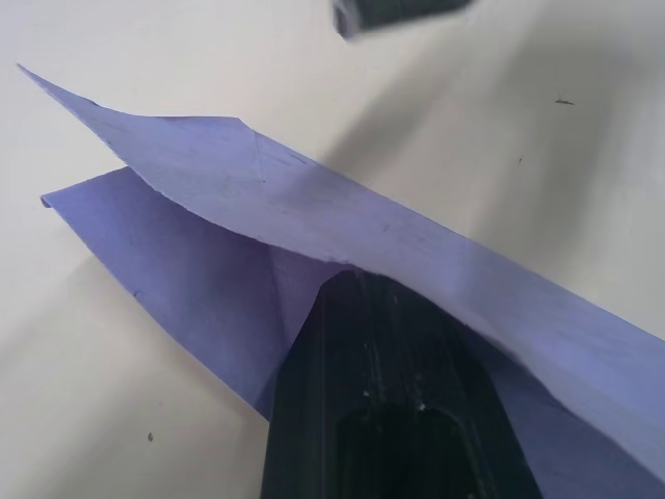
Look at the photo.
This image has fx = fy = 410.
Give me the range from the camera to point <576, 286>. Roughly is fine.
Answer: The depth is 0.11 meters.
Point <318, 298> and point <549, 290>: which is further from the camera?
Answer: Point <549, 290> is more distant.
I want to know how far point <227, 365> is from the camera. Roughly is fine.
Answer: The camera is 0.09 meters from point <227, 365>.
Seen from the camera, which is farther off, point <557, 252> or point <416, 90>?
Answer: The farther one is point <416, 90>.
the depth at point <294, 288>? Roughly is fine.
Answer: Roughly 0.10 meters.
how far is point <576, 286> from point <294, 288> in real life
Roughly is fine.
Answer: Around 0.08 meters, point to point.
